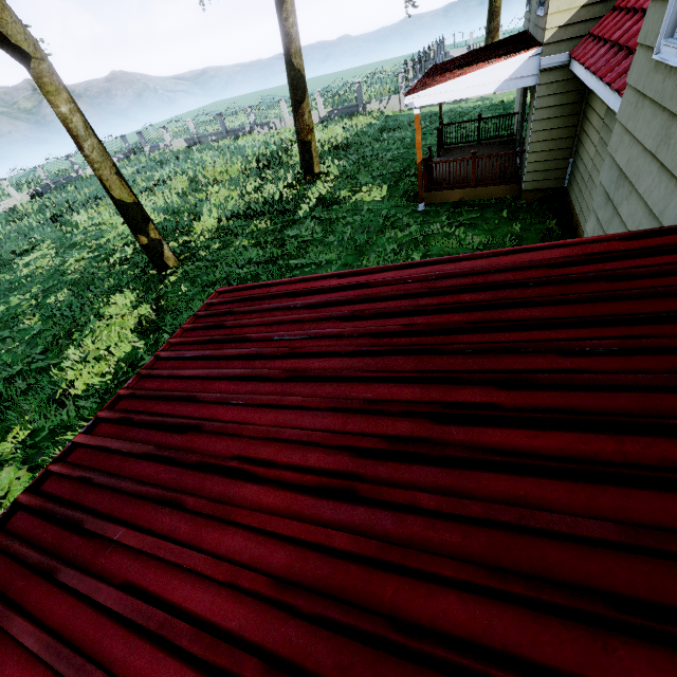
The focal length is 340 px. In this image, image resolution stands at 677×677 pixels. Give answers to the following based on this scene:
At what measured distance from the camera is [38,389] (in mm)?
7672

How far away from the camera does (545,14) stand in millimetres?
7625

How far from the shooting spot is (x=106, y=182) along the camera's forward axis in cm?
996

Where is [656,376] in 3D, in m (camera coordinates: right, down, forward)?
(1.07, 0.13, 1.14)

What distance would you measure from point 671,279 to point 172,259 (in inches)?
500

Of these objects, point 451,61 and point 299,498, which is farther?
point 451,61

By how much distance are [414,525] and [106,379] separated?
8.62 m

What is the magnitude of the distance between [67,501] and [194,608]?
1.04 metres

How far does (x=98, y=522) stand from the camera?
1.46 m

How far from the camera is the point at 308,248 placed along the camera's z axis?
10758mm

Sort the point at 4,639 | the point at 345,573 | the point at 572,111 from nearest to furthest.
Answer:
the point at 345,573 → the point at 4,639 → the point at 572,111

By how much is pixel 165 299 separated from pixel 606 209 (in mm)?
9852

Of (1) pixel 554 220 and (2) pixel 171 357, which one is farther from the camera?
(1) pixel 554 220

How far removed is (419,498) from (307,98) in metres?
16.8

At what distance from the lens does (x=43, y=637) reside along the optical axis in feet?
3.80

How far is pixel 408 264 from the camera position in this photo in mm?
2238

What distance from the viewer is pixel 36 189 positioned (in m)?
27.9

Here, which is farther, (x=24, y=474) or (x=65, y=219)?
(x=65, y=219)

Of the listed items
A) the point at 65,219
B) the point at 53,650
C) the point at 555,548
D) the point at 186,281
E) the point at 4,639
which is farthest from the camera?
the point at 65,219

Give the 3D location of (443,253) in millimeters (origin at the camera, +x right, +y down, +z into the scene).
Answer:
(2735, -2213, 8797)

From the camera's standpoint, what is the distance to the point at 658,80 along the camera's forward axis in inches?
88.2

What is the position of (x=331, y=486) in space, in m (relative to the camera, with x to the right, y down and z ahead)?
(-0.02, 0.54, 1.23)

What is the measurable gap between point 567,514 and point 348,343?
118 cm
